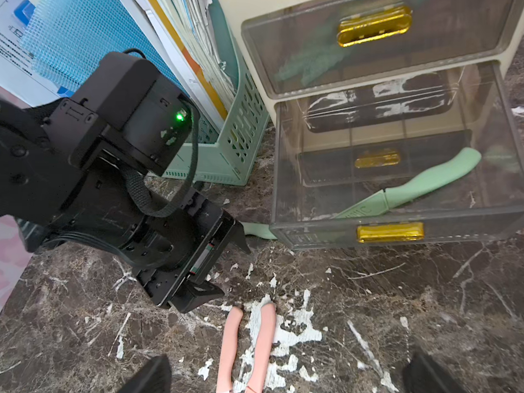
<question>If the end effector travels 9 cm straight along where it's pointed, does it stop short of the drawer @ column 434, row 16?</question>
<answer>yes</answer>
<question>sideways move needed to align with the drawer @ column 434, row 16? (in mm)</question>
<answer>99 mm right</answer>
